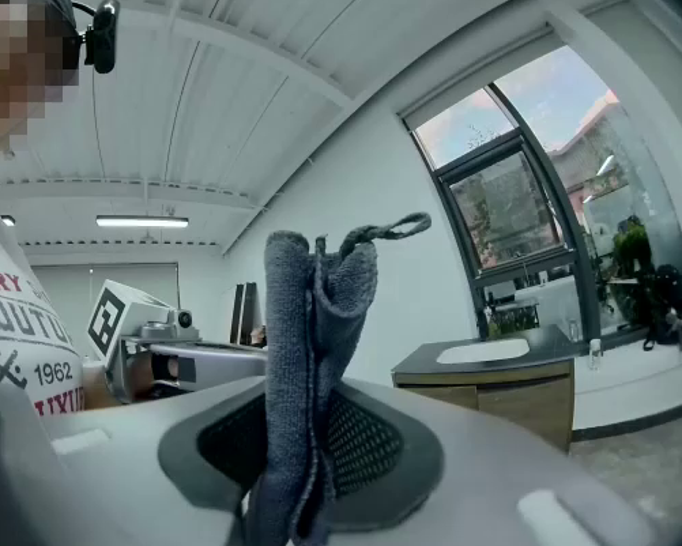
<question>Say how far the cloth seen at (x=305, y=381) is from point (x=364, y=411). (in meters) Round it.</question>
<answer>0.03 m</answer>
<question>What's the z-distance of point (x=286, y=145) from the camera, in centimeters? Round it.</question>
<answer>206 cm</answer>
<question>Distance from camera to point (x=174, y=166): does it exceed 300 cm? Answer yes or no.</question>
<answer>no</answer>
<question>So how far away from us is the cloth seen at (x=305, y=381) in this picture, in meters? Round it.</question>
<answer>0.08 m</answer>
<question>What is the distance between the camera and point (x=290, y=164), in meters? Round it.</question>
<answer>2.20 m</answer>
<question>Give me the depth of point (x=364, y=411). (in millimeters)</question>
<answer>71 mm</answer>
